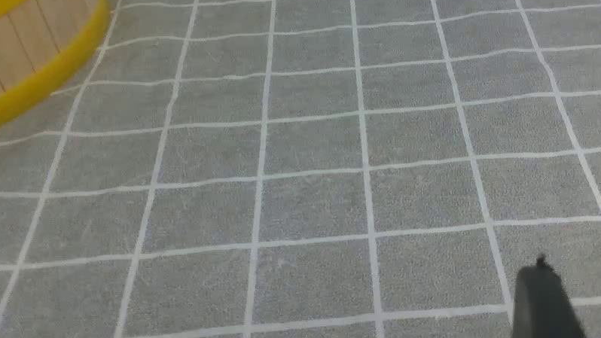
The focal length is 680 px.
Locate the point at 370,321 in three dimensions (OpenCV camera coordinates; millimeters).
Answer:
(26, 57, 254)

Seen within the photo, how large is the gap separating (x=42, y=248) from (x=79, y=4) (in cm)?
15.2

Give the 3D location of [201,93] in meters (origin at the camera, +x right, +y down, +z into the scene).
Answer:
(-0.052, -0.040, 0.367)

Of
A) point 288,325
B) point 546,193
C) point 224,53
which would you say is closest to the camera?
point 288,325

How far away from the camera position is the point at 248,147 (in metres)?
0.33

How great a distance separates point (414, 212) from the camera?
11.35 inches

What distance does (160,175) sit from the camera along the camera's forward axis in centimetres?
32.5

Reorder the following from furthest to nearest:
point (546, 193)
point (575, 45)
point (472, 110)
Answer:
point (575, 45) > point (472, 110) > point (546, 193)

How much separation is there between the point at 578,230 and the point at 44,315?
21.4 cm

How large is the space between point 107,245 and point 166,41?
0.501 feet

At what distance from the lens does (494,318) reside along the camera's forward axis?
0.25 metres

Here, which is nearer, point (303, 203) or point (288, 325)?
point (288, 325)

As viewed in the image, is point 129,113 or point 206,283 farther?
point 129,113

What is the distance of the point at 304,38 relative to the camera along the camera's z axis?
39.3 centimetres

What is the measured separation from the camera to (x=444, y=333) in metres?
0.25

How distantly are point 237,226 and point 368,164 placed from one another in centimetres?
6.6

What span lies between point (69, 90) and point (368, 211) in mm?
187

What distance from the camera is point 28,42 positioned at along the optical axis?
36.0cm

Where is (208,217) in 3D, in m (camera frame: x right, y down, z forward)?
(-0.040, 0.021, 0.302)

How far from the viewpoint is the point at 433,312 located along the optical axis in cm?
25.3

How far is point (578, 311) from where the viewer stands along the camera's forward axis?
0.805ft

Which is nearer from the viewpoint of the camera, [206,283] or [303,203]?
[206,283]

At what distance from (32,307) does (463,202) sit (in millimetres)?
179
